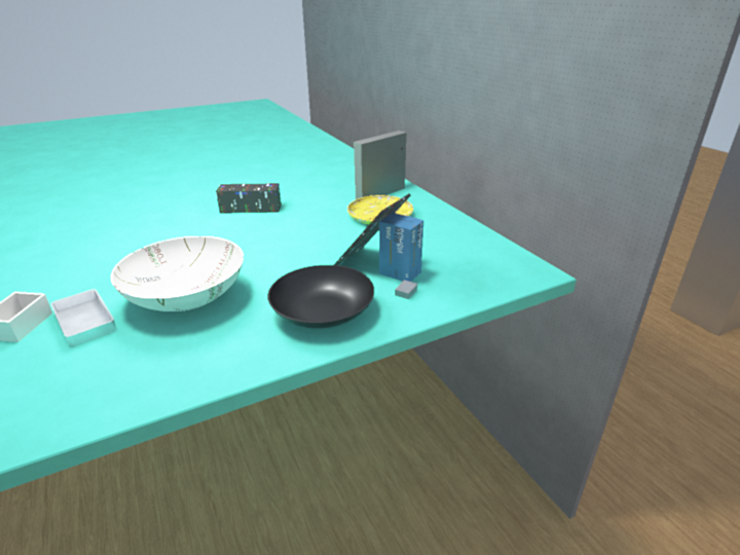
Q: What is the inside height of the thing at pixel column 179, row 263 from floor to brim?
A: around 2.5 inches
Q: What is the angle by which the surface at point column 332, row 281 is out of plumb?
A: around 50 deg
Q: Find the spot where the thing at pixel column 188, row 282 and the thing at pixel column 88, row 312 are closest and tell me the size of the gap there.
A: around 1.4 inches
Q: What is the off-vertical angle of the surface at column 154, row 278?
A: around 51 deg
